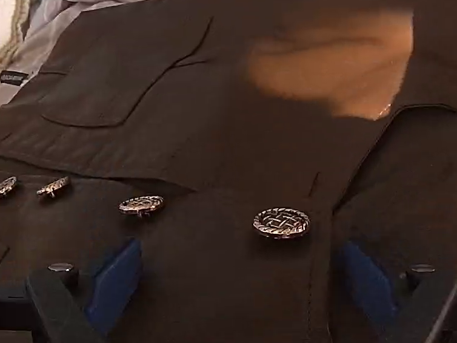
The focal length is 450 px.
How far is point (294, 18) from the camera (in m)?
0.298
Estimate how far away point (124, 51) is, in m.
0.354
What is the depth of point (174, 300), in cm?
15.4
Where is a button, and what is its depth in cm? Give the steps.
Position in the image: (281, 222)
Edge pixels: (252, 224), (310, 224)
Size in pixels = 310 - 252 = 58 px
True size: about 2.1 cm
Depth = focal length * true size / size in pixels = 450 * 2.1 / 58 = 16.3 cm
